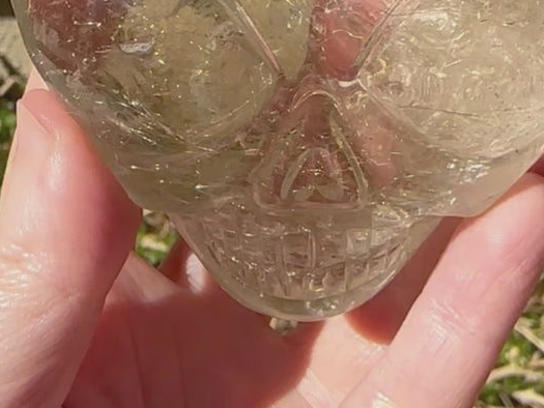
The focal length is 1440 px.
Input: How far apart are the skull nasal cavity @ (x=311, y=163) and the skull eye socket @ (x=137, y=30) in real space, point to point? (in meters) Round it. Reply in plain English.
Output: It comes to 0.04 meters.
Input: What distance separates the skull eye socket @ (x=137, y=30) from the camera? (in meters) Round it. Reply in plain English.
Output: 0.23 meters.
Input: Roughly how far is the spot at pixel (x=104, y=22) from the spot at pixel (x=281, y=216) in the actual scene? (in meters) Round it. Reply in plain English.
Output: About 0.05 meters, straight-line.
